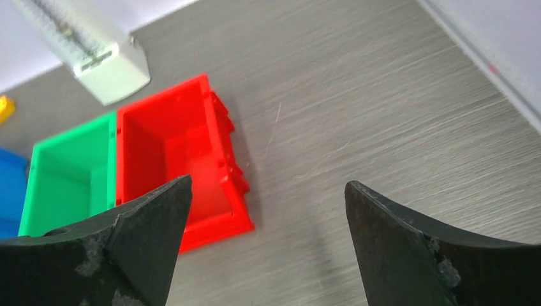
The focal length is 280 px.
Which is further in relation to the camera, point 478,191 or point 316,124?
point 316,124

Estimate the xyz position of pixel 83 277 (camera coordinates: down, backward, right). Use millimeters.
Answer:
(30, -66, -45)

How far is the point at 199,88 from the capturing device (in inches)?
12.87

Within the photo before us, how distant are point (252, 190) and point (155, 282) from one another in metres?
0.22

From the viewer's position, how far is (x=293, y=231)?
0.970ft

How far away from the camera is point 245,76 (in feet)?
1.33

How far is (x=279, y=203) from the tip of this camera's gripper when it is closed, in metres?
0.17

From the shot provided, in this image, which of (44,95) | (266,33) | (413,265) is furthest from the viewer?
(44,95)

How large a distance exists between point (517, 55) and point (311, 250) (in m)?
0.31

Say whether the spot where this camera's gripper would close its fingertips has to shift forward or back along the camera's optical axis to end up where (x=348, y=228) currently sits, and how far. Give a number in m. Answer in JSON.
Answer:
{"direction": "forward", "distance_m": 0.133}

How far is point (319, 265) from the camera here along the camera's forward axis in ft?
0.90

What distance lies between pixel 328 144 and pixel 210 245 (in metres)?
0.18

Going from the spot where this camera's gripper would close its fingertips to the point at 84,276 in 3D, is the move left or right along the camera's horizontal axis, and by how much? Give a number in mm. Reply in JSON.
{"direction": "left", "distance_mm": 42}

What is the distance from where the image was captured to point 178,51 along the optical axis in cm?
47.0

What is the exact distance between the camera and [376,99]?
33.4 cm

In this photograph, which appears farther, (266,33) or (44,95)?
(44,95)

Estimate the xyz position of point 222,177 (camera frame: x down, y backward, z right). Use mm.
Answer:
(22, -255, -46)

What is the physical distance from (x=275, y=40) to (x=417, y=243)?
399 millimetres

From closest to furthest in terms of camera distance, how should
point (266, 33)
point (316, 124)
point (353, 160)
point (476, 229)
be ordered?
point (476, 229)
point (353, 160)
point (316, 124)
point (266, 33)

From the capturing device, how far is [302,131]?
342mm

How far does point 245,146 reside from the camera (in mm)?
355

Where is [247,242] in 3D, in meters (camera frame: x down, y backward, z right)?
(0.098, -0.303, -0.027)

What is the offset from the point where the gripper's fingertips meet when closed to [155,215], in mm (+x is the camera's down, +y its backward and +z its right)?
(7, 44, -42)

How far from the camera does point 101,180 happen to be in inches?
15.42

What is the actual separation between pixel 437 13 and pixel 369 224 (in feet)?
1.24

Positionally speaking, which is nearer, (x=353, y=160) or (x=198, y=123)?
(x=353, y=160)

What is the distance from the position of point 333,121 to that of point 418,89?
10.5cm
